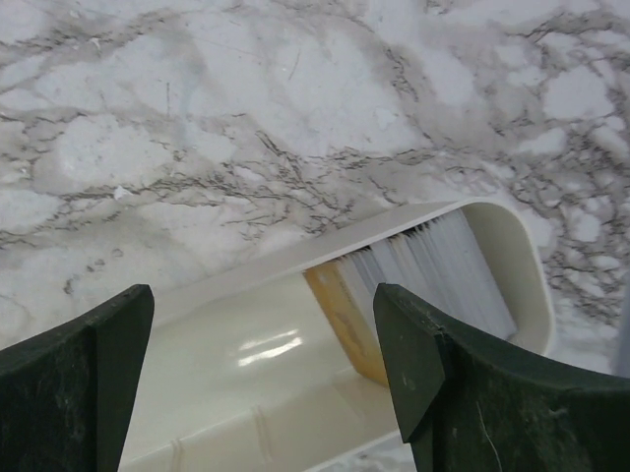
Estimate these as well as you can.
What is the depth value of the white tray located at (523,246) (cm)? 24.5
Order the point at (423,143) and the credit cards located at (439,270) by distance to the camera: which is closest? credit cards located at (439,270)
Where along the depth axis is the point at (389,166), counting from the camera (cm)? 29.3
